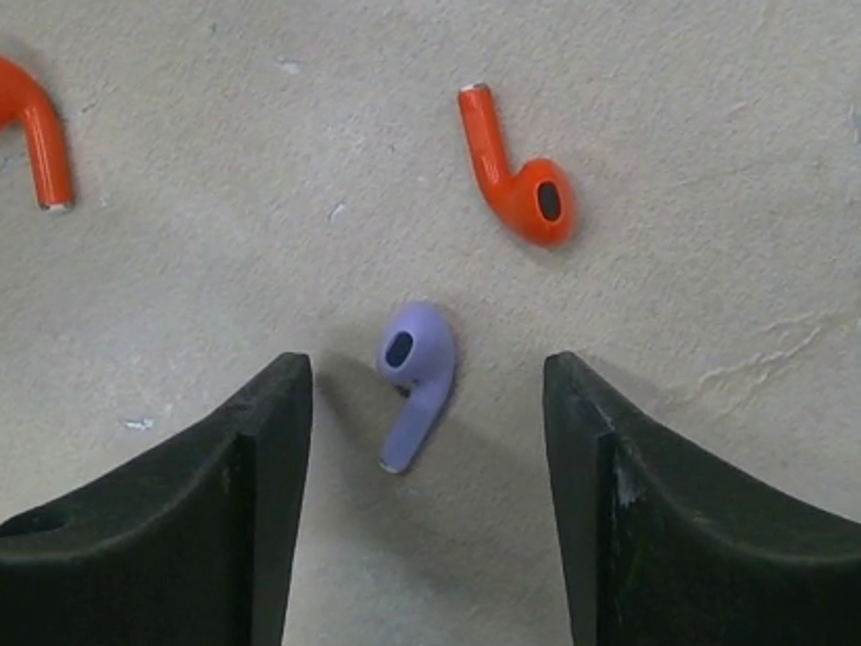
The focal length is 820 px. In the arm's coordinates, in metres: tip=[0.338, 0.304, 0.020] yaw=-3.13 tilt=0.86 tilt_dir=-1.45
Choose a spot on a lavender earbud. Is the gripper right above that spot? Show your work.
Lavender earbud: at (415, 351)
Spot straight below the gripper: (426, 370)
Error right in the picture ≈ -0.001 m
Error up in the picture ≈ 0.004 m
Picture right, in the arm's axes = (cos(yaw), sin(yaw)) = (cos(-3.13), sin(-3.13)) = (-1.000, -0.012)
Picture up, in the arm's axes = (-sin(yaw), cos(yaw)) = (0.012, -1.000)
Move = error right × picture right + error up × picture up = -0.001 × (-1.000, -0.012) + 0.004 × (0.012, -1.000) = (0.001, -0.004) m
Goal = tip + move = (0.338, 0.304) + (0.001, -0.004) = (0.339, 0.300) m
Distance to move = √(0.001² + (-0.004)²) = 0.004 m
Lined up (within 0.02 m)? 0.004 < 0.02, so yes
